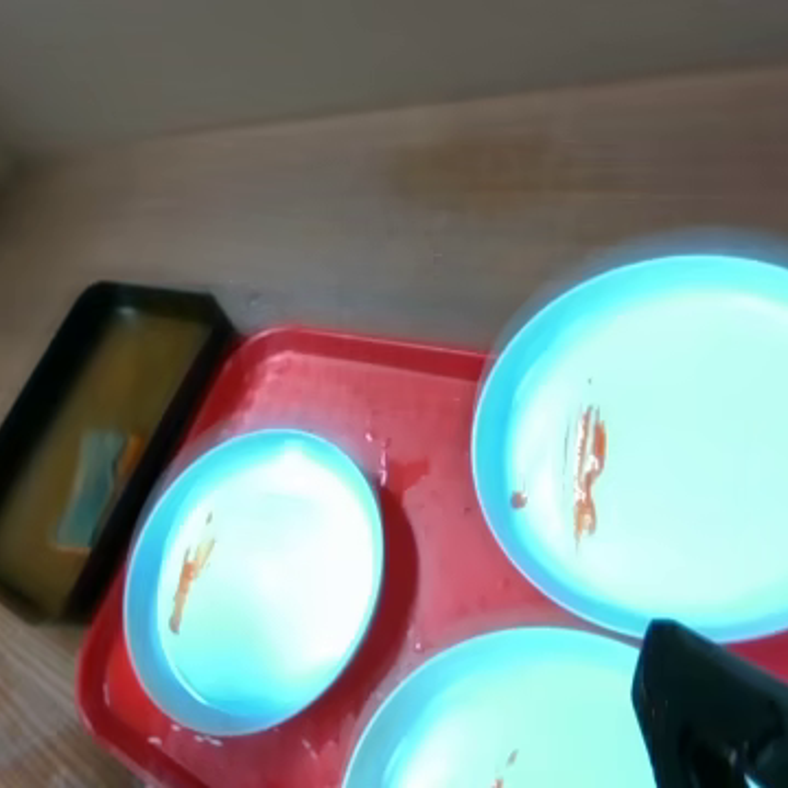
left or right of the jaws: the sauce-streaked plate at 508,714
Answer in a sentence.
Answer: Relative to the gripper, the sauce-streaked plate at 508,714 is on the right.
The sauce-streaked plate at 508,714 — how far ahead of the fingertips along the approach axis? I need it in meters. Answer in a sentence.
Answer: The forward offset of the sauce-streaked plate at 508,714 from the gripper's fingertips along the gripper's pointing direction is 0.163 m.
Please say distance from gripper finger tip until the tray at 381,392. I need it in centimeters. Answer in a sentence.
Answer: Measured at the fingertips, my distance to the tray at 381,392 is 36.6 cm.
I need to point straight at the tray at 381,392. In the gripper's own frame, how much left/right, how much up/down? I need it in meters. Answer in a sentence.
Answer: To line the gripper up with the tray at 381,392 in its own frame, it should move 0.053 m to the right and 0.119 m down.
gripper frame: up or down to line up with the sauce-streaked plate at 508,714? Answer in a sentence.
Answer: In the tool frame, the vertical direction toward the sauce-streaked plate at 508,714 is down.
